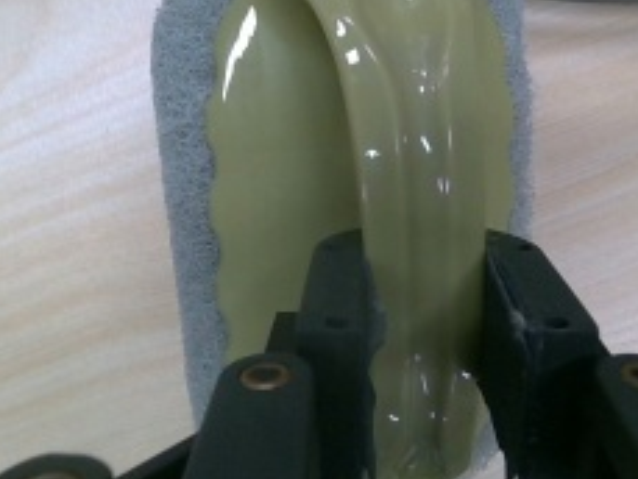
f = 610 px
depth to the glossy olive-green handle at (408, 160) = 92 millimeters.
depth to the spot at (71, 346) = 209 millimeters.
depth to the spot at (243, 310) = 129 millimeters.
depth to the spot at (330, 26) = 90 millimeters.
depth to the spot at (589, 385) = 73 millimeters.
